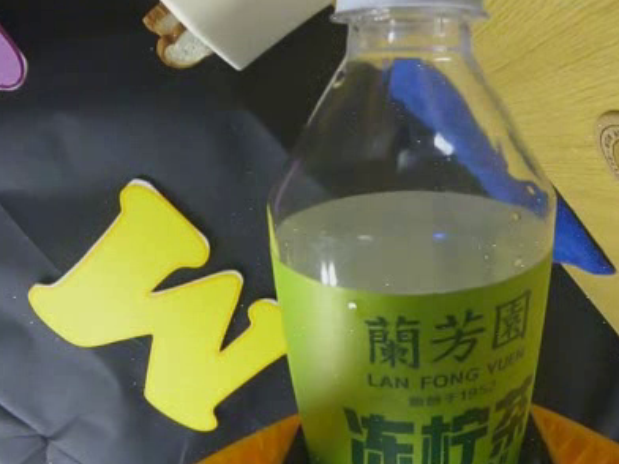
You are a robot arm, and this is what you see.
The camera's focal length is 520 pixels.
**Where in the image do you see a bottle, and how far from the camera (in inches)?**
[411, 294], 3.1 inches

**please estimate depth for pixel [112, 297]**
24.9 inches

